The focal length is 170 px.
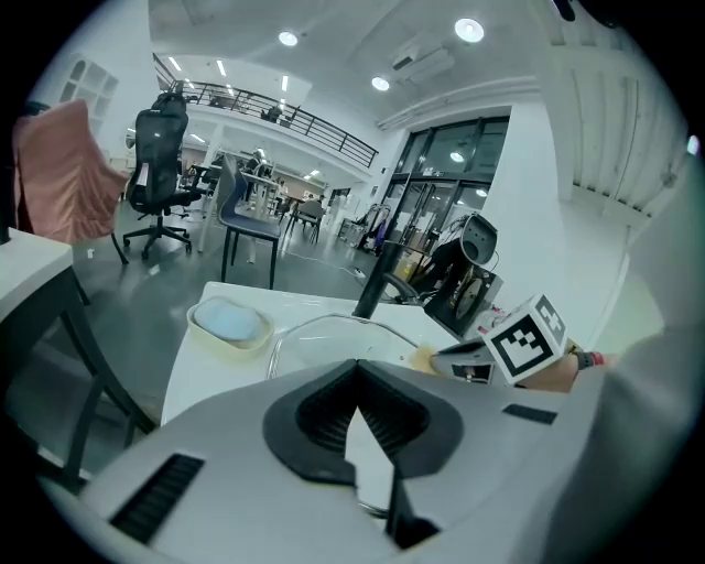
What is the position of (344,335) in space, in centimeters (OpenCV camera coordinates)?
(-1.3, 9.7, 28.6)

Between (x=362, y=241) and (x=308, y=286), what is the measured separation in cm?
308.2

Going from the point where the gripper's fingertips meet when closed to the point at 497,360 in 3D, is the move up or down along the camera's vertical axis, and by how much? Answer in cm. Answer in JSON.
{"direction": "down", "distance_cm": 3.3}

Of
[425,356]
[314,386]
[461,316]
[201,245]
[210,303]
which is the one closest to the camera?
[314,386]

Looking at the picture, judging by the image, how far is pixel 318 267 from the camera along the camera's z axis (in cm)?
198.0

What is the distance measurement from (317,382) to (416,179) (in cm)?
454.4

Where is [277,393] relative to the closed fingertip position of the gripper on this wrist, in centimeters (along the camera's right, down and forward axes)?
(-4.2, -0.2, -4.7)

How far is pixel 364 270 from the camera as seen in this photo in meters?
2.63

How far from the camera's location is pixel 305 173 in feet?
13.95

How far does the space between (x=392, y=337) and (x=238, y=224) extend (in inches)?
39.85

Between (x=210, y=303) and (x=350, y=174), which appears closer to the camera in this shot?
(x=210, y=303)

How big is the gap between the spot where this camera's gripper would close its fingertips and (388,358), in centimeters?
20.1

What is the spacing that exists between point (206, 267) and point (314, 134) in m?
4.77

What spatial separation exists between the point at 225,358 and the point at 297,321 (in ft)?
0.41

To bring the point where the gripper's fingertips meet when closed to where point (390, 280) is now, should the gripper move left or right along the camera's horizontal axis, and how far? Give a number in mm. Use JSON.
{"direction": "right", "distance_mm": 60}

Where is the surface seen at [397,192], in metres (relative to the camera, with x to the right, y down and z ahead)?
(1.219, -2.394, 4.052)

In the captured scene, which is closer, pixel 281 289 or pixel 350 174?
pixel 281 289

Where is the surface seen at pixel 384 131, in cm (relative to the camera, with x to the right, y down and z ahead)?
(106.7, -480.2, 418.1)

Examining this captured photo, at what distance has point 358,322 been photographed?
1.066 ft

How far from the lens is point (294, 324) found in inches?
9.80

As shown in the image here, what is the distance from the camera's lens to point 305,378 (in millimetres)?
78

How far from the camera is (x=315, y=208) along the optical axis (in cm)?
260.9

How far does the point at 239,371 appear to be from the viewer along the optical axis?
0.14 metres

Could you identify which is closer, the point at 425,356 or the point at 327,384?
the point at 327,384

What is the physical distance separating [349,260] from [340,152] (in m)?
3.59

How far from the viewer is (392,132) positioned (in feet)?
13.08

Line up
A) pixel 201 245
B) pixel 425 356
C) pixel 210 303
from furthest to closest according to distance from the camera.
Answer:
pixel 201 245
pixel 425 356
pixel 210 303
